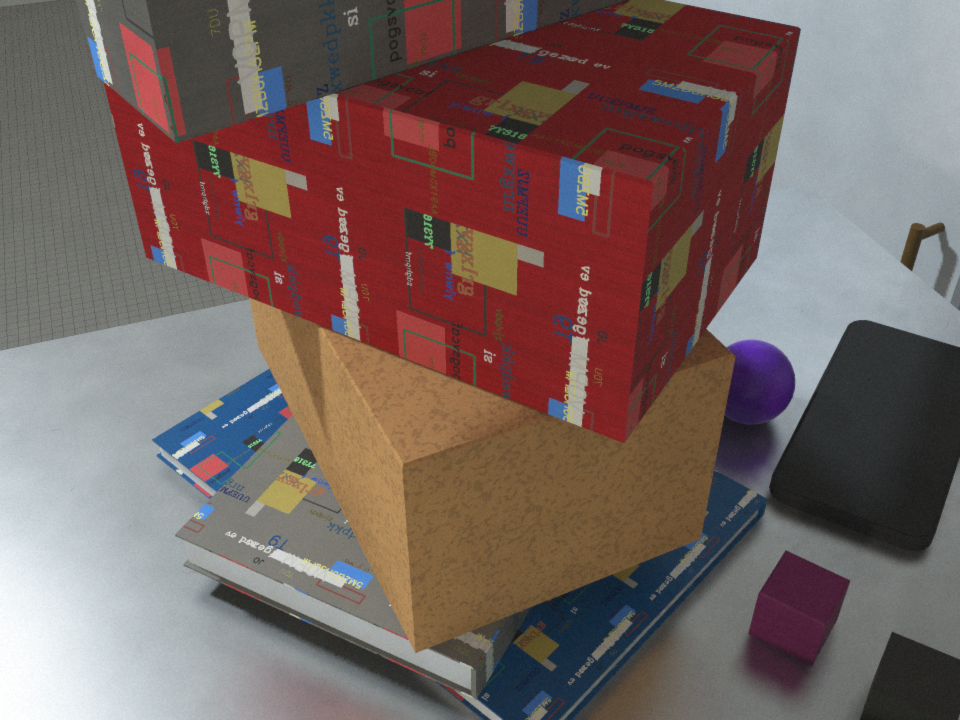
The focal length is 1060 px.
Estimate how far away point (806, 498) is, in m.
0.453
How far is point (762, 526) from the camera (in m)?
0.451
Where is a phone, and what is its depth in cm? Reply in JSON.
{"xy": [878, 437], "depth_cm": 48.2}
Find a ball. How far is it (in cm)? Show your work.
Position in the image: (759, 382)
Opposite edges: (759, 423), (762, 341)
Apparent size = √((762 - 759)² + (423 - 341)²) = 82 px
True size ≈ 3.8 cm
Depth = focal length × true size / apparent size = 1060 × 3.8 / 82 = 49.1 cm
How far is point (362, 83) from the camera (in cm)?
30.2
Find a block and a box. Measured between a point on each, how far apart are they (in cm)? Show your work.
Block: pixel (798, 607), depth ≈ 38.6 cm
Box: pixel (499, 203), depth ≈ 28.8 cm
Difference across the image ≈ 17.4 cm
Depth difference = 38.6 - 28.8 = 9.8 cm
Distance = √(difference across the image² + depth difference²) = √(17.4² + 9.8²) = 20.0 cm
